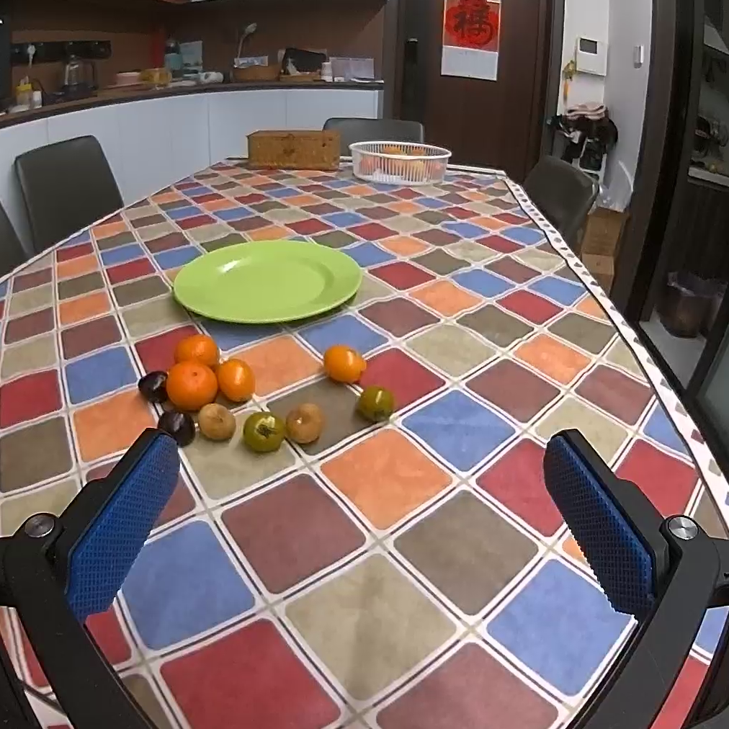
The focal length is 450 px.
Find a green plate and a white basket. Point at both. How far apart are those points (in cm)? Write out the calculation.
Green plate: pixel (253, 282), depth ≈ 52.5 cm
White basket: pixel (377, 161), depth ≈ 101.2 cm
Offset across the image ≈ 34.5 cm
Depth offset = 101.2 − 52.5 = 48.7 cm
Straight-line distance = √(offset across the image² + depth offset²) = √(34.5² + 48.7²) = 59.7 cm
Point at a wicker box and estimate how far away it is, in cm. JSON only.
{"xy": [269, 148], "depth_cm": 115.1}
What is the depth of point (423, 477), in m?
0.280
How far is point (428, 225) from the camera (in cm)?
76.2
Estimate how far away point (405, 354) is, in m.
0.410
